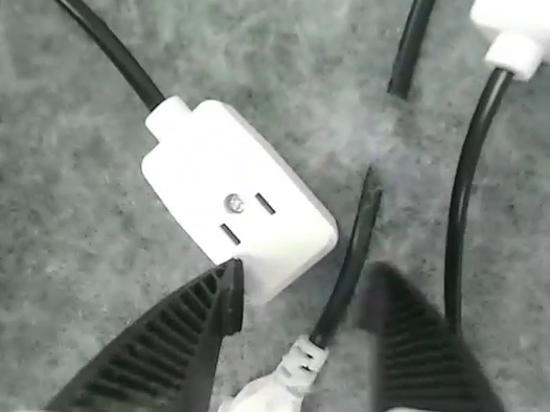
**Question:** i need the depth for point x=251, y=395
No need to be exact.
**Answer:** 14 centimeters

**Question:** i need the depth for the white socket near x=238, y=206
No need to be exact.
**Answer:** 12 centimeters

**Question:** i need the depth for point x=226, y=28
No need to be exact.
**Answer:** 13 centimeters

**Question:** i need the depth for point x=412, y=119
No need to be exact.
**Answer:** 13 centimeters

**Question:** i need the depth for point x=386, y=206
No need to be exact.
**Answer:** 13 centimeters

**Question:** i need the depth for point x=297, y=128
No need to be exact.
**Answer:** 14 centimeters

